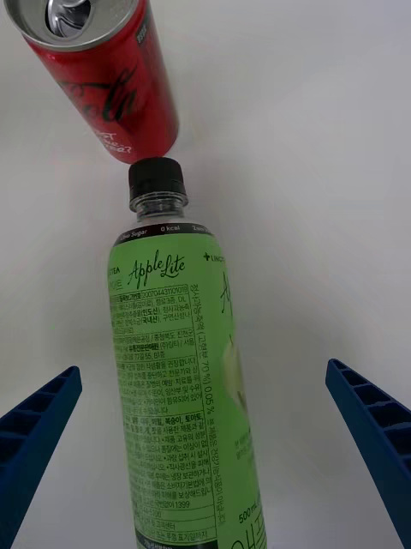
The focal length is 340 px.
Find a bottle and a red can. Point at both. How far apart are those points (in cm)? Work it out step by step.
Bottle: pixel (188, 443), depth ≈ 14.3 cm
Red can: pixel (115, 65), depth ≈ 13.5 cm
Difference across the image ≈ 15.9 cm
Depth difference = 14.3 - 13.5 = 0.8 cm
Distance = √(difference across the image² + depth difference²) = √(15.9² + 0.8²) = 15.9 cm
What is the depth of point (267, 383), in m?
0.205
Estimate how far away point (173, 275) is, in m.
0.152
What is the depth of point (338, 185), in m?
0.215
